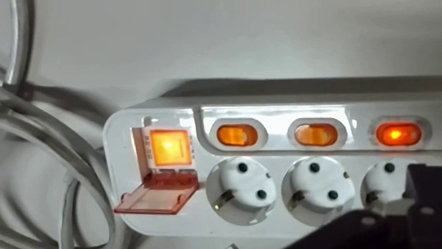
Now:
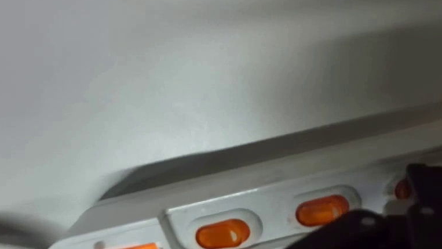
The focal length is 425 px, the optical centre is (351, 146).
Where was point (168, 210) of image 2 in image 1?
[202, 107]
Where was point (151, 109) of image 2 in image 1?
[210, 36]
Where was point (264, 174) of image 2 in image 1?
[280, 100]
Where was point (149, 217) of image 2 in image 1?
[187, 107]
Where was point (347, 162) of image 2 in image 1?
[344, 101]
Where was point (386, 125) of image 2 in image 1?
[389, 88]
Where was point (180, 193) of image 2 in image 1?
[215, 100]
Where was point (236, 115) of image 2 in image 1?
[272, 53]
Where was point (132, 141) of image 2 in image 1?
[192, 57]
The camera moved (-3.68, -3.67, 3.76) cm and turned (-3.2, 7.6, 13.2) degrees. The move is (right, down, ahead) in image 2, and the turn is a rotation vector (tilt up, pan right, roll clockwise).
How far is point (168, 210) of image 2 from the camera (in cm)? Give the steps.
Match in image 1: (202, 107)
Lens distortion: small
With the camera's turn undone = (202, 107) rotated by (3.2, -7.6, -13.2) degrees = (127, 124)
Shift in y = 124 - 210 = -86 px
Pixels from centre = 124 - 146 = -22 px
Depth = (focal length × move down - pixels from centre × move ahead) / shift = (425 × (-3.67) - (-22) × 3.76) / (-86) = (-1559.75 - (-82.72)) / (-86) = -1477.03 / (-86) = 17.2 cm
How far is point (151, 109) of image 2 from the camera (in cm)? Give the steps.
Match in image 1: (210, 36)
Lens distortion: small
With the camera's turn undone = (210, 36) rotated by (3.2, -7.6, -13.2) degrees = (115, 48)
Shift in y = 48 - 109 = -61 px
Pixels from centre = 48 - 146 = -98 px
Depth = (focal length × move down - pixels from centre × move ahead) / shift = (425 × (-3.67) - (-98) × 3.76) / (-61) = (-1559.75 - (-368.48)) / (-61) = -1191.27 / (-61) = 19.5 cm
